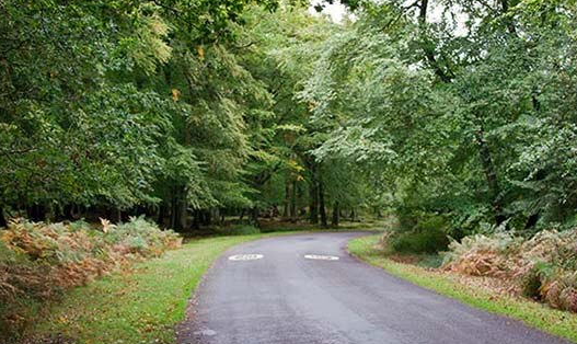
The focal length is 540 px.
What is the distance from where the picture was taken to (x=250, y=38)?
2870 centimetres

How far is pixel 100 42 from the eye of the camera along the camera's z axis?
24.9 feet

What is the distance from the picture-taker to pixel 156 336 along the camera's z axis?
775 centimetres

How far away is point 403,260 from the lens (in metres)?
17.7

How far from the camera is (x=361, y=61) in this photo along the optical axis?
684 inches

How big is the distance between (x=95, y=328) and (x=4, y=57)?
13.2 ft

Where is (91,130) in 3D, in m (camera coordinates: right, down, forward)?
(-2.75, -0.57, 7.62)

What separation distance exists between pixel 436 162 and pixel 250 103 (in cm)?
1755

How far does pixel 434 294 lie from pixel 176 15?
24.2 feet

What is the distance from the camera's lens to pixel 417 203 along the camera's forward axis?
19.1 meters

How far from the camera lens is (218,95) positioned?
27095 mm

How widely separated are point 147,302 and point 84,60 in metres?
4.75

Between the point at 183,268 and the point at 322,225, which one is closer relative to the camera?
the point at 183,268

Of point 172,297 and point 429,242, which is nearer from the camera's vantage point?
point 172,297

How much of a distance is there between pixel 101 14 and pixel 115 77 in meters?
15.3

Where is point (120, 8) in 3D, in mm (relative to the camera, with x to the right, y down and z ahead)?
(-2186, -2139, 7112)

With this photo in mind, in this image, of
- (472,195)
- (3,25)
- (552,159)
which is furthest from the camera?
(472,195)

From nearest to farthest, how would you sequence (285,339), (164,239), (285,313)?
(285,339) → (285,313) → (164,239)

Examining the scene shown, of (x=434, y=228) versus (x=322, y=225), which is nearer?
(x=434, y=228)

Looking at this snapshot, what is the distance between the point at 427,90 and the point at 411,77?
28.8 inches

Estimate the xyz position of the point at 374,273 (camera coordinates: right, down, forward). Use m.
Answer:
(2.26, 2.64, 14.00)

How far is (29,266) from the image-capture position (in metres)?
10.9

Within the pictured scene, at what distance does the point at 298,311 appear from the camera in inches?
366
